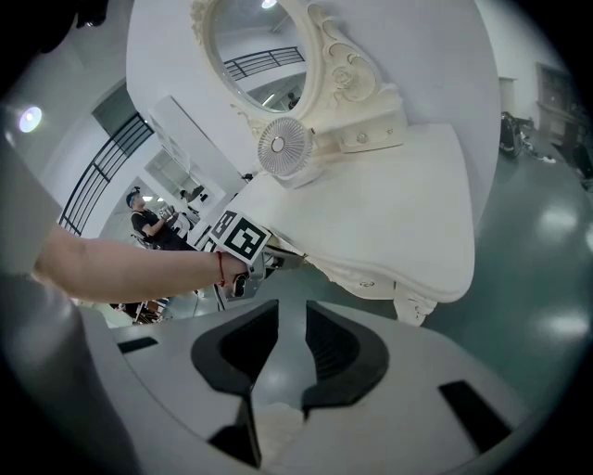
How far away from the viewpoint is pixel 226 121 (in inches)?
27.63

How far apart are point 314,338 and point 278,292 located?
1.18m

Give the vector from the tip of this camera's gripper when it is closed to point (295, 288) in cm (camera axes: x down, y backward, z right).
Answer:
(38.4, -99.4, 0.0)

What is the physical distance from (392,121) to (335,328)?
0.37 m

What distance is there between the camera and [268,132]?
30.6 cm

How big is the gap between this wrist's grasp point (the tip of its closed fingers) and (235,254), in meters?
0.14

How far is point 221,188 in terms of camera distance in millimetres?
1257

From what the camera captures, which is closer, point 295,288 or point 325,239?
point 325,239

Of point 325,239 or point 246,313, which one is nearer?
point 246,313

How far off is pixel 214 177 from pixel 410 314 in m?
1.60

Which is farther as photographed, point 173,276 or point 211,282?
point 211,282

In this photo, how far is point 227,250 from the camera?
20.4 cm

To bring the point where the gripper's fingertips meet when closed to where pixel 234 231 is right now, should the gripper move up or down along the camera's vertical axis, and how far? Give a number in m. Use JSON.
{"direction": "up", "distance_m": 0.059}

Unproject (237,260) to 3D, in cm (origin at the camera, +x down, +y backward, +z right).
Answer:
(4.2, -22.7, -10.0)

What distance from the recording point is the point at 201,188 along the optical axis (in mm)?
2320

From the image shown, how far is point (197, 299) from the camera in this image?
1.96 metres

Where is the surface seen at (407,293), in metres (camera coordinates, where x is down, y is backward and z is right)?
(0.098, -0.189, 0.187)

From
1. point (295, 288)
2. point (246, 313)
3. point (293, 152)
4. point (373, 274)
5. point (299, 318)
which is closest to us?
point (246, 313)

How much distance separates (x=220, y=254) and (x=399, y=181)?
0.33 metres

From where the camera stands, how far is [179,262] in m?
0.17

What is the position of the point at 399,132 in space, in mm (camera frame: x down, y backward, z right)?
(-223, -220, 224)

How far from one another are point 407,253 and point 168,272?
31.8 cm

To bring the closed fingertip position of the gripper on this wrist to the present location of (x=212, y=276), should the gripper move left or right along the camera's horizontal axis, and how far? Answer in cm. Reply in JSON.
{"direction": "left", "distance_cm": 12.9}

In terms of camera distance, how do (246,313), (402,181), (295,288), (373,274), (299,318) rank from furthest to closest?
1. (295,288)
2. (299,318)
3. (402,181)
4. (373,274)
5. (246,313)

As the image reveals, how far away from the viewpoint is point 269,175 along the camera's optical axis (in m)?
0.67

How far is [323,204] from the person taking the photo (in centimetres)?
27.6

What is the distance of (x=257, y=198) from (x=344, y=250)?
457mm
